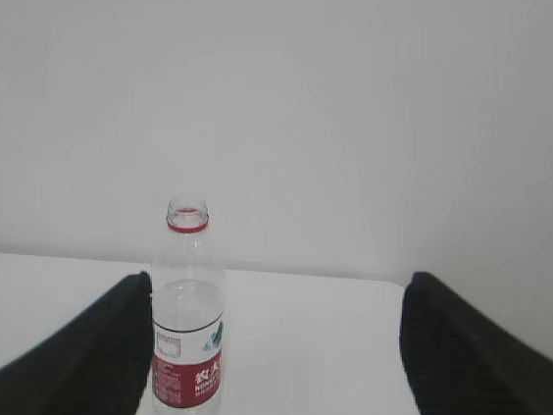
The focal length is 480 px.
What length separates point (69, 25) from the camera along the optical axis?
0.497 meters

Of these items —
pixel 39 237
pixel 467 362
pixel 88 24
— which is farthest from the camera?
pixel 39 237

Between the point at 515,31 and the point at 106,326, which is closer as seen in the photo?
the point at 106,326

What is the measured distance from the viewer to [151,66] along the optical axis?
51.7 cm

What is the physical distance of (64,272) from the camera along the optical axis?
0.620 metres

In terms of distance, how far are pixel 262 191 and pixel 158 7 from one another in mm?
241

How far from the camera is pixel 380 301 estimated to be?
62.4 centimetres

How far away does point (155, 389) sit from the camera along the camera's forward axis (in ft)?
1.419

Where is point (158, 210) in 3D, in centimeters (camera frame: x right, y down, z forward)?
(-15.2, 0.4, 61.9)

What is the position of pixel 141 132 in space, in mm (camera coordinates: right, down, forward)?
(-157, -87, 559)

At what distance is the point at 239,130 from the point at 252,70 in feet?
0.241

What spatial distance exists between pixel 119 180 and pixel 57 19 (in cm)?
19.2

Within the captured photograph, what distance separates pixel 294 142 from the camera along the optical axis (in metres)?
0.566

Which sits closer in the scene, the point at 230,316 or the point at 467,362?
the point at 467,362

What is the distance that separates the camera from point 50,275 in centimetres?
61.2

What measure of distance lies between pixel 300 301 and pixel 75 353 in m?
0.541

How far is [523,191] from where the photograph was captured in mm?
600

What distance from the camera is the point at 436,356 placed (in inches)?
3.81

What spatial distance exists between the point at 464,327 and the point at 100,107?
52.7cm

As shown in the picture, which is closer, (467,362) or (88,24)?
(467,362)

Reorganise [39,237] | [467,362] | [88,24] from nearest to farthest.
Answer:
1. [467,362]
2. [88,24]
3. [39,237]

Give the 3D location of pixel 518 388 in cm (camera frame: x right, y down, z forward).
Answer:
(3.6, 2.7, 7.3)

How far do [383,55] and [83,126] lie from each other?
0.346 metres
